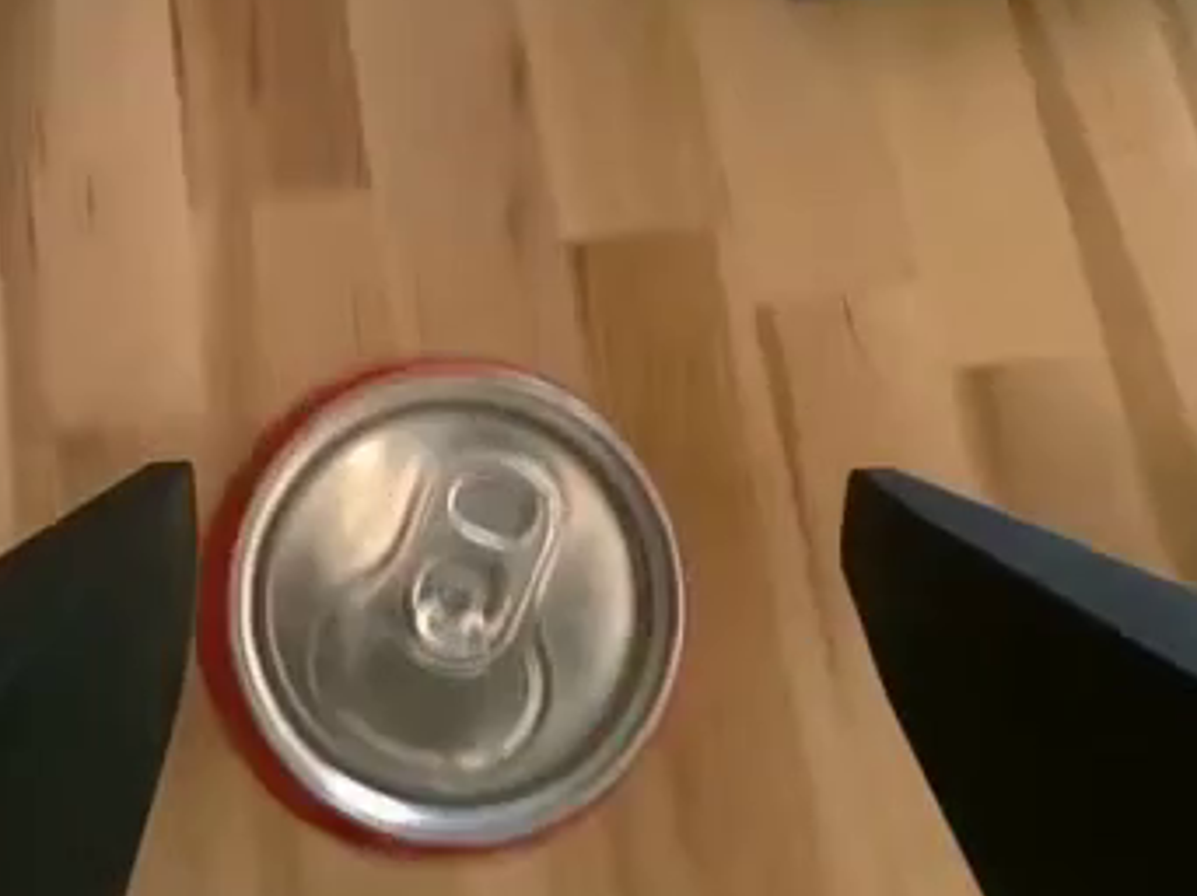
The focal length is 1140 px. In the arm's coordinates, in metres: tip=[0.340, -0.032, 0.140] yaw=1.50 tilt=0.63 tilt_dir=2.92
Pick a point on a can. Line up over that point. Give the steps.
Can: at (439, 635)
Going straight down, the gripper lands at: (507, 534)
Offset right in the picture ≈ -0.008 m
Offset up in the picture ≈ -0.012 m
Picture right, in the arm's axes = (cos(yaw), sin(yaw)) = (cos(1.50), sin(1.50)) = (0.071, 0.997)
Picture up, in the arm's axes = (-sin(yaw), cos(yaw)) = (-0.997, 0.071)
Move = offset right · picture right + offset up · picture up = -0.008 · (0.071, 0.997) + (-0.012) · (-0.997, 0.071) = (0.011, -0.009) m
New position = tip + move = (0.340, -0.032) + (0.011, -0.009) = (0.351, -0.041) m
Distance to move = √(0.011² + (-0.009)²) = 0.014 m
Lined up before moving (within 0.02 m)? 0.014 < 0.02, so yes
